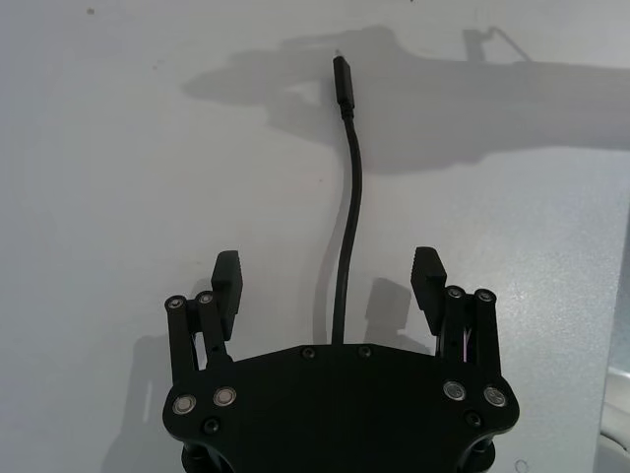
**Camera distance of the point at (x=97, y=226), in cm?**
21.3 centimeters

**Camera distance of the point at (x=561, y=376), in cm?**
17.3 centimeters

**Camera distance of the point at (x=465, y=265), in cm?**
19.4 centimeters

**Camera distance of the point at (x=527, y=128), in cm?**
22.1 centimeters

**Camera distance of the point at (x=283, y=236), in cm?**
20.6 centimeters

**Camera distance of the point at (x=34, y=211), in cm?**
21.9 centimeters

